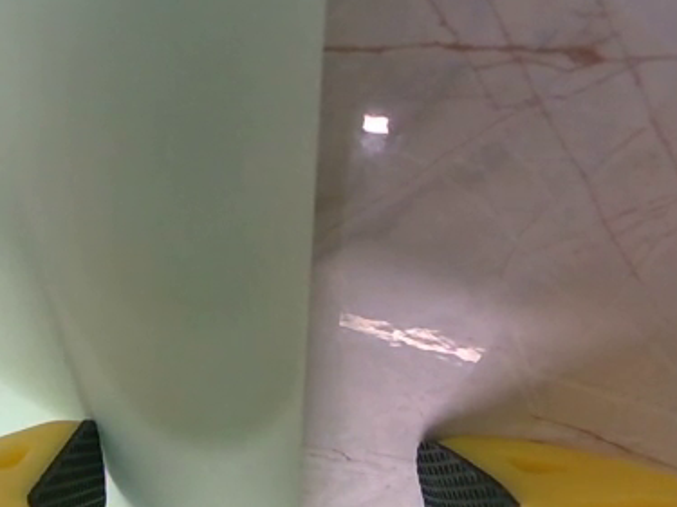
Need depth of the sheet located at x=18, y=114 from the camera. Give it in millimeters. Approx. 70 mm
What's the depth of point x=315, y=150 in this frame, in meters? Approx. 0.066 m
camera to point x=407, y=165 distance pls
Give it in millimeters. Approx. 66 mm
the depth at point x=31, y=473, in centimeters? Approx. 7.4 cm
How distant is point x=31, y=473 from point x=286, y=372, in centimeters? Approx. 3.1 cm
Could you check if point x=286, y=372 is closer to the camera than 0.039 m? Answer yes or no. No
